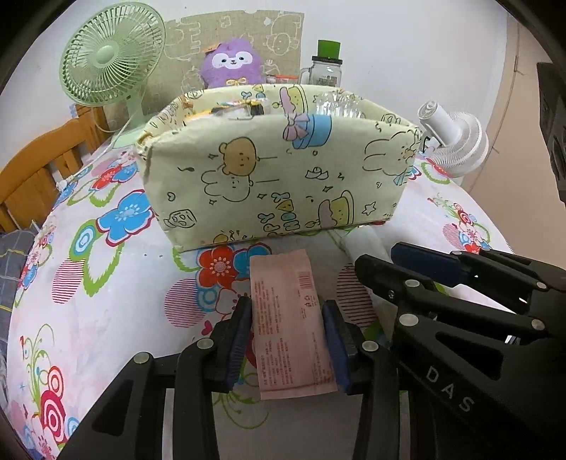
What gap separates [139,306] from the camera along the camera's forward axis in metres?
0.132

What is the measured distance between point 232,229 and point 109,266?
127mm

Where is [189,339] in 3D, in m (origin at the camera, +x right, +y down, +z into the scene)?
(-0.062, 0.060, 0.122)

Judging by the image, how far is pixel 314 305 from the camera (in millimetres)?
116

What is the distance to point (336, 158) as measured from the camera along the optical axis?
0.124 metres

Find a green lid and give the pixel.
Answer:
(329, 49)

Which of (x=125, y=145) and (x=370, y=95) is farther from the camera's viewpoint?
(x=370, y=95)

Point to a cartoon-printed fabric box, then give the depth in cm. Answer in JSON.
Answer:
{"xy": [276, 170], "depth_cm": 12.1}

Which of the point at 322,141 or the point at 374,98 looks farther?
the point at 374,98

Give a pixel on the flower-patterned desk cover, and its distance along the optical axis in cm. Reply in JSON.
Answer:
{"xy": [106, 308], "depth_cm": 12.6}

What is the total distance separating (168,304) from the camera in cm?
13.6

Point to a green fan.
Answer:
(111, 58)

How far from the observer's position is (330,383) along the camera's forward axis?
9.0 cm

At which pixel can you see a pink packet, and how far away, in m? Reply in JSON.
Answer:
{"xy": [292, 322], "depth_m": 0.111}

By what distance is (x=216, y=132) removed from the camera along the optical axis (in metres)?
0.094

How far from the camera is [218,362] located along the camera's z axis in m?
0.069

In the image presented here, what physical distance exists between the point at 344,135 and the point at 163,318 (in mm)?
167

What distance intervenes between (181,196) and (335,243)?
123 millimetres

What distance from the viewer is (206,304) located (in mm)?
139

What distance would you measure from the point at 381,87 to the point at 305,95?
0.554 m

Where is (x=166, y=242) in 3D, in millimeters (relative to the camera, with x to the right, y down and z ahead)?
(-104, -4, 170)

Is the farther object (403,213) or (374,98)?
(374,98)
